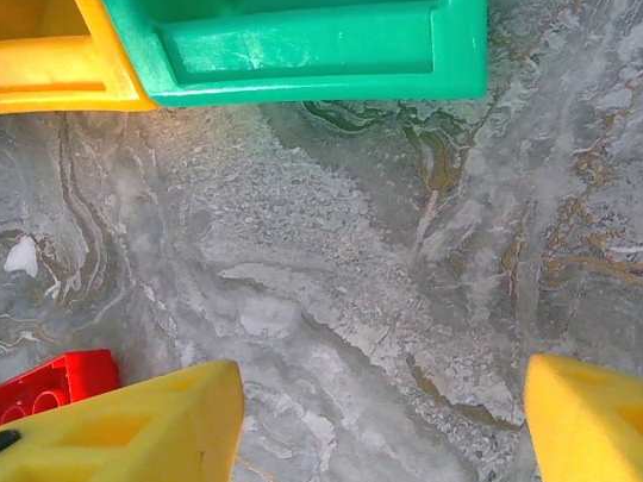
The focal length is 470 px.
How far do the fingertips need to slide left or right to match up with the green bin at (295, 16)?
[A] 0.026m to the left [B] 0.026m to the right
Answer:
A
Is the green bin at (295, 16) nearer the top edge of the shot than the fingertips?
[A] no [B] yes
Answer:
B
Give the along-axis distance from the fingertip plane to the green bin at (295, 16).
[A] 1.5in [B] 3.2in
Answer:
B
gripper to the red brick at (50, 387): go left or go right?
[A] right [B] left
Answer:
B
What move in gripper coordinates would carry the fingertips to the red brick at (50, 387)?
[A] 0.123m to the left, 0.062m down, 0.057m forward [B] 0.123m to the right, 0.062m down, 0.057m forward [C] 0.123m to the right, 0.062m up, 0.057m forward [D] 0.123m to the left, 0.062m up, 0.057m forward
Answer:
A
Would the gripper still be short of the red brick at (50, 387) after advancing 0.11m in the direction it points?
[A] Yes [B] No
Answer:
B
